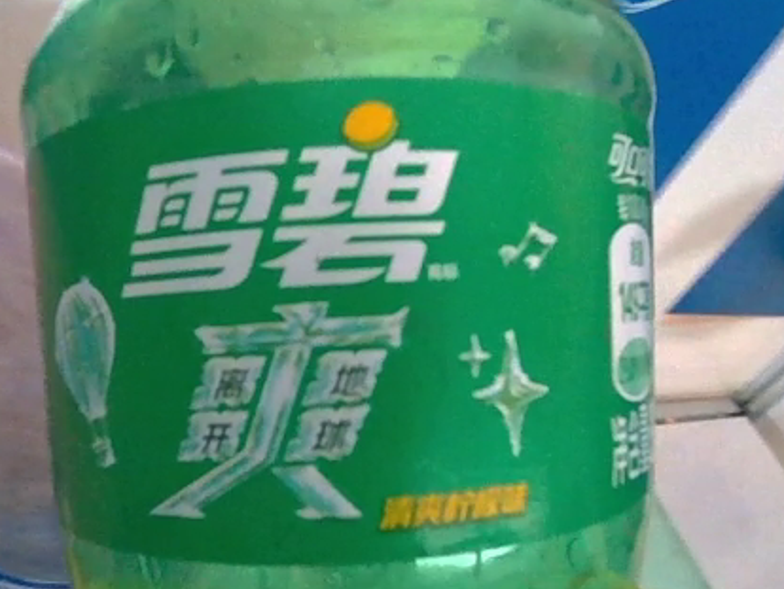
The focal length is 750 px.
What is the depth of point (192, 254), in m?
0.06
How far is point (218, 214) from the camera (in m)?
0.06
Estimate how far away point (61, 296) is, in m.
0.07
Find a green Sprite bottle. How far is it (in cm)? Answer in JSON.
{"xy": [338, 127], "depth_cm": 6.0}
